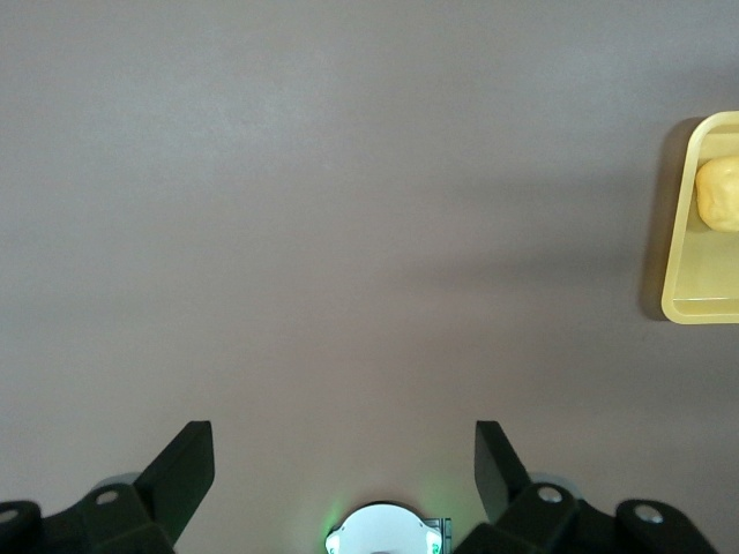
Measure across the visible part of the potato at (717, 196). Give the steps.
Real span ≈ 8.4 cm
Edge pixels: (717, 158), (717, 230)
Span in the image = 230 - 158 = 72 px
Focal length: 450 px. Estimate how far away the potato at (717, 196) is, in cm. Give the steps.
Distance = focal length × real span / span in the image = 450 × 8.4 / 72 = 52.5 cm
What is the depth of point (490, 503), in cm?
13.2
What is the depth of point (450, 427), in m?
0.652
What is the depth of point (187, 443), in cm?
13.2
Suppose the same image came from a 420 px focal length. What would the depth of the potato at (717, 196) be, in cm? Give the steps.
Distance = focal length × real span / span in the image = 420 × 8.4 / 72 = 49.0 cm
